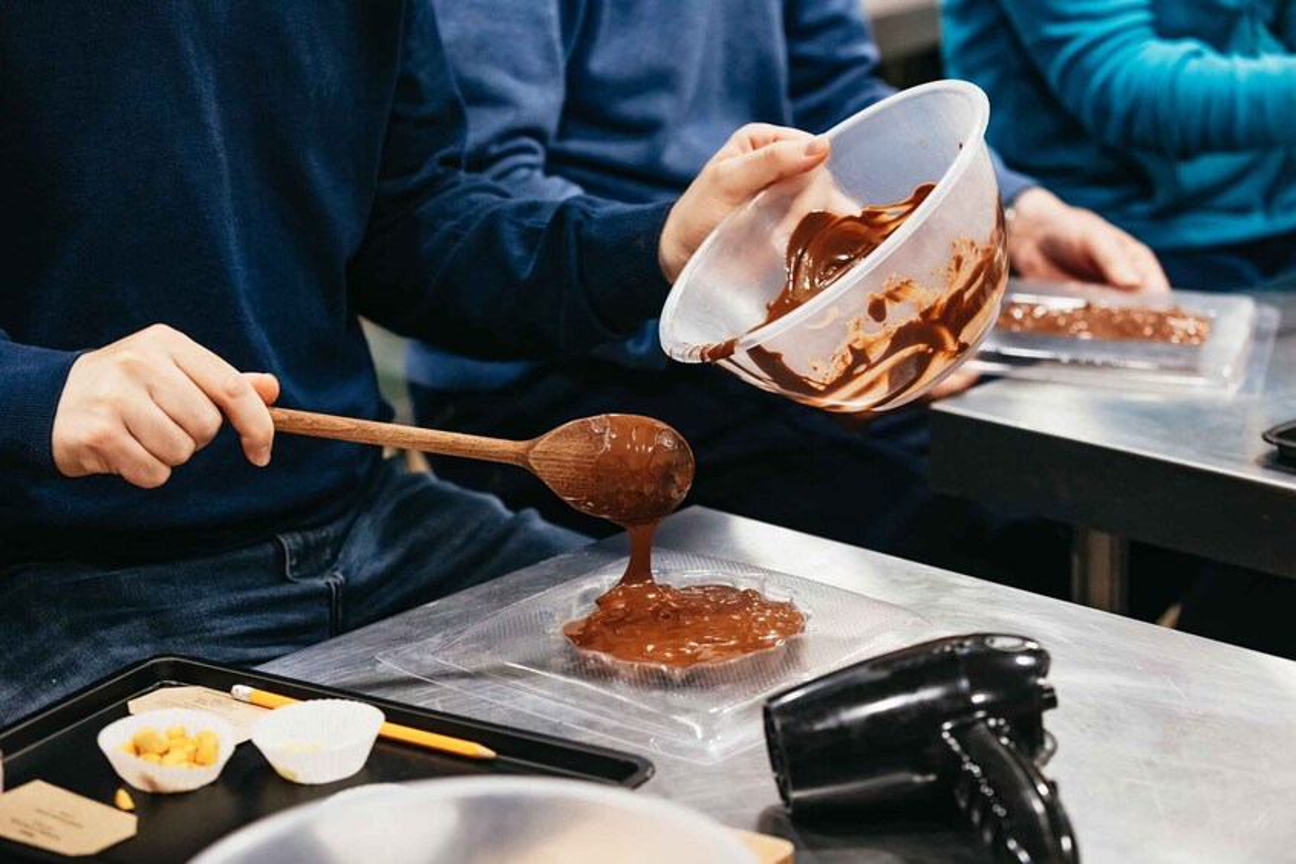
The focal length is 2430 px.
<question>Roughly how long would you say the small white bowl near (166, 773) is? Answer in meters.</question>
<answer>Approximately 0.06 metres.</answer>
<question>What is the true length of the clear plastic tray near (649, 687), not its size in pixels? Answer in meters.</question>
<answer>Approximately 0.28 metres.</answer>
